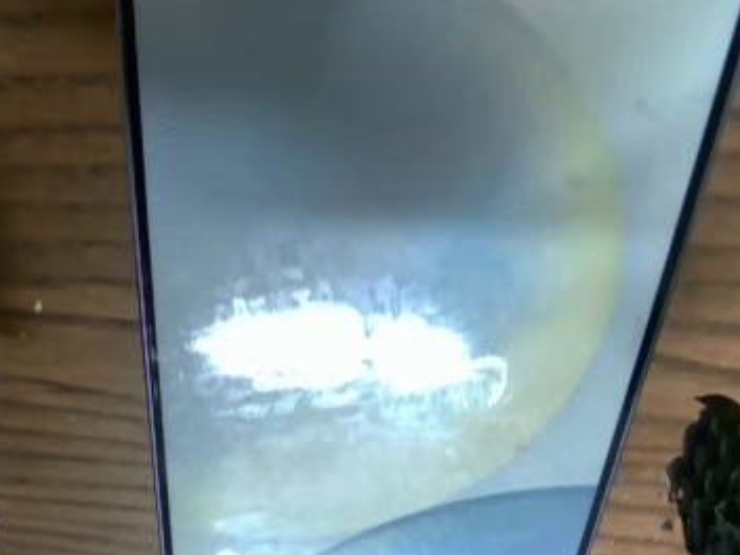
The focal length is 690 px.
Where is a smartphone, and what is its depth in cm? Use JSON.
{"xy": [440, 13], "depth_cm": 8.1}
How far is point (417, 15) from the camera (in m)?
0.081
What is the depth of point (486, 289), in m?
0.098
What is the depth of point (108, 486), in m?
0.124
